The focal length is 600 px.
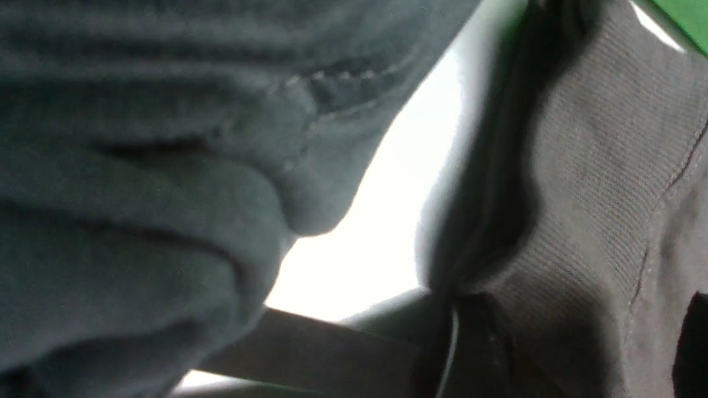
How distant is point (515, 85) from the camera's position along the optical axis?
0.126 metres

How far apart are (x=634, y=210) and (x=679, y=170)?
2.1cm

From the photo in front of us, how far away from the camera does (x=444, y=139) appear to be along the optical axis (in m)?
0.121

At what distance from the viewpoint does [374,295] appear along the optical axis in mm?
109

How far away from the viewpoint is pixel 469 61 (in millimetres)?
125

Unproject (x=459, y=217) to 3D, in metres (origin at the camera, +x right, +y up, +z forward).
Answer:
(0.022, -0.004, 0.121)

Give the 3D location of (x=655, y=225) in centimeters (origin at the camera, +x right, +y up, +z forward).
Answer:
(7.4, -0.7, 14.5)

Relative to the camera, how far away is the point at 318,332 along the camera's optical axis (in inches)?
3.99

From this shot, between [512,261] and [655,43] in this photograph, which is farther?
[655,43]

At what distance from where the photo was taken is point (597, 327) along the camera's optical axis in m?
0.114

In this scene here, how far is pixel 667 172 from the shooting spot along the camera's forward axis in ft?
0.465

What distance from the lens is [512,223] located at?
0.114 m

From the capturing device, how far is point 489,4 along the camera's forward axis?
0.129 m

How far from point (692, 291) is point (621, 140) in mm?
61

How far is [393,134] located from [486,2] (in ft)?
0.129

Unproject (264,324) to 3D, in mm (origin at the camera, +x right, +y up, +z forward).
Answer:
(-14, -20, 95)

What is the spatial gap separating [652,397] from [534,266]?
68mm

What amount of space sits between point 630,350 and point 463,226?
0.058 metres
